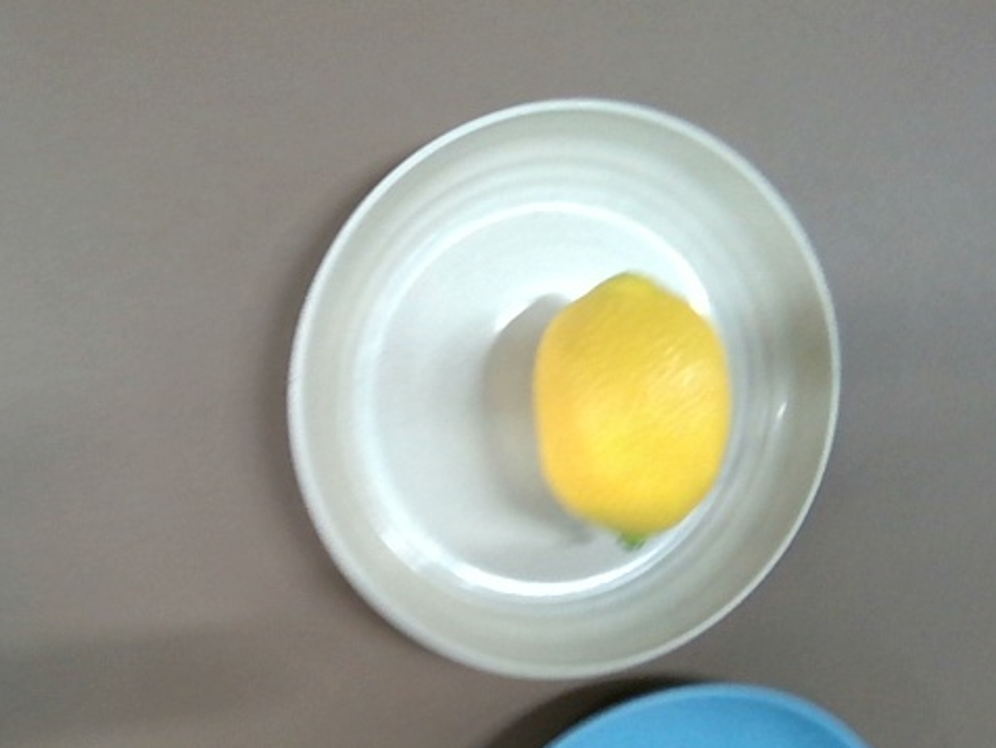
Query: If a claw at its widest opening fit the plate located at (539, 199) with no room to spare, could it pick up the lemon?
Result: yes
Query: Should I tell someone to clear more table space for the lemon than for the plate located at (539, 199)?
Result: no
